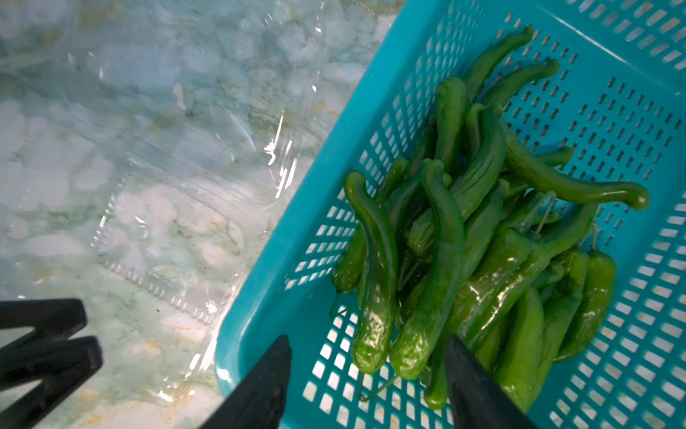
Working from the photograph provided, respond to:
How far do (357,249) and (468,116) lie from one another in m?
0.112

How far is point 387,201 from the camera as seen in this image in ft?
0.511

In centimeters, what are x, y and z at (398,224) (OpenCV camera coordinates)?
(3.5, 0.6, 14.9)

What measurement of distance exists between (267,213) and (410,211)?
124mm

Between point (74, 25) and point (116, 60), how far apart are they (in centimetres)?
4.8

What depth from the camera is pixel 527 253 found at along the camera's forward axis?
5.16 inches

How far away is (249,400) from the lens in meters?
0.074

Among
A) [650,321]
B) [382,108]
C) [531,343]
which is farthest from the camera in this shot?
[650,321]

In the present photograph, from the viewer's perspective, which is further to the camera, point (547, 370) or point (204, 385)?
point (204, 385)

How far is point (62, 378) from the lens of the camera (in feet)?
0.338

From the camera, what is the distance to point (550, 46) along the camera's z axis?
198mm

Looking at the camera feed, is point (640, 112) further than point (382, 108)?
Yes

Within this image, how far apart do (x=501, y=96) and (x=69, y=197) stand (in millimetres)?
373

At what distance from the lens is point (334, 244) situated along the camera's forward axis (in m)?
0.158

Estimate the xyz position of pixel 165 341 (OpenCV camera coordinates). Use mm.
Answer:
(-151, 101, 226)

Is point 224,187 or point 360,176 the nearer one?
point 360,176

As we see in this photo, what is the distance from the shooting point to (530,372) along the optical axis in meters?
0.135

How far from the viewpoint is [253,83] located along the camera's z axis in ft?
0.711

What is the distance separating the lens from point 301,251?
0.122m

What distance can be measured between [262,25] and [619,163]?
12.77 inches

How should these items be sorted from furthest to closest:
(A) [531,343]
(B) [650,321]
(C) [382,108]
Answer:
(B) [650,321], (A) [531,343], (C) [382,108]

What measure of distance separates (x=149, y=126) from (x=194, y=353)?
7.36 inches

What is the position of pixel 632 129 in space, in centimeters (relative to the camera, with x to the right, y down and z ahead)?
(24.6, -6.8, 19.4)
